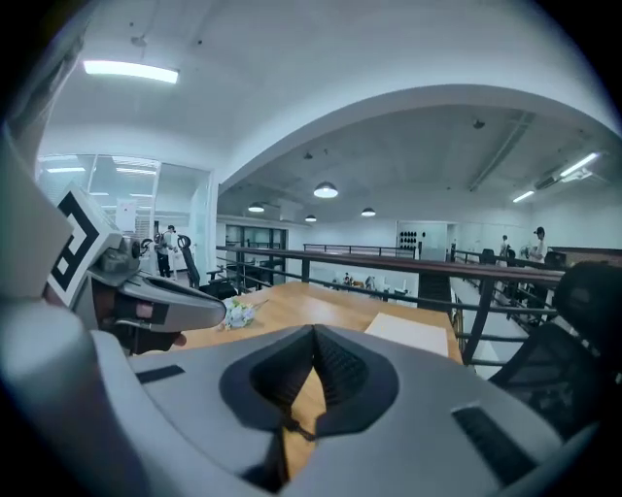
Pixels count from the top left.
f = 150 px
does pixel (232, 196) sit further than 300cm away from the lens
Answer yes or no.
Yes.
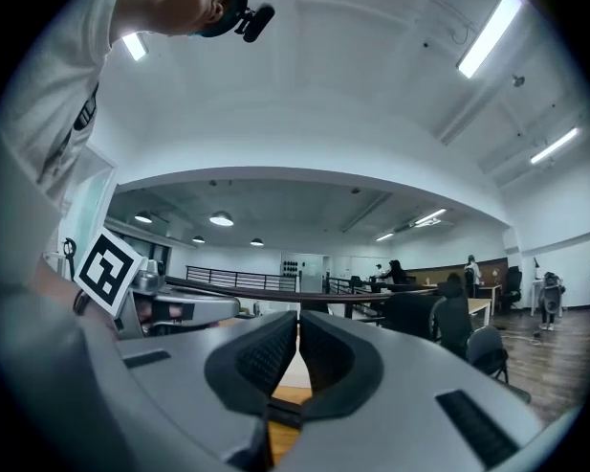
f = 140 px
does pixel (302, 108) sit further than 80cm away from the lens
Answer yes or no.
Yes.
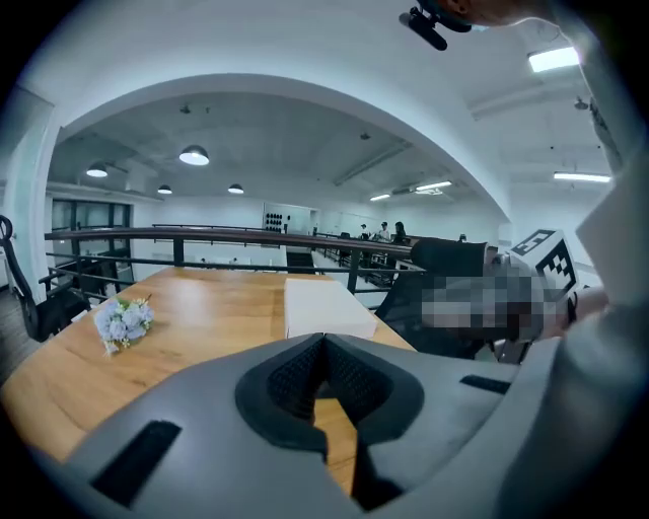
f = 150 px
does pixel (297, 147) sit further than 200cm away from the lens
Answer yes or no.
Yes.
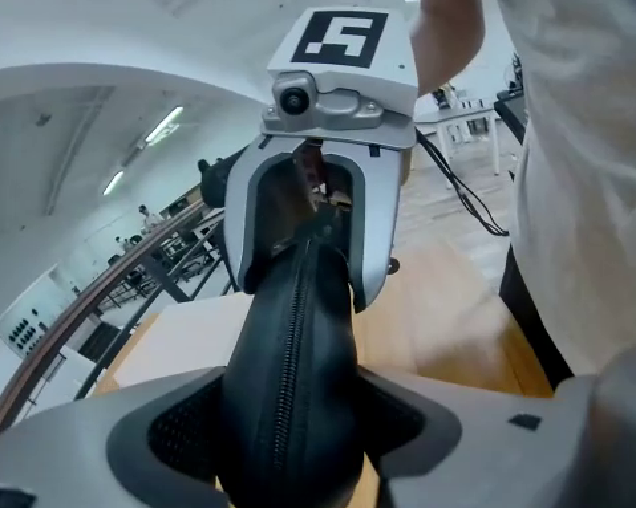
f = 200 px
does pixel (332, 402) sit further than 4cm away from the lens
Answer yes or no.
Yes.
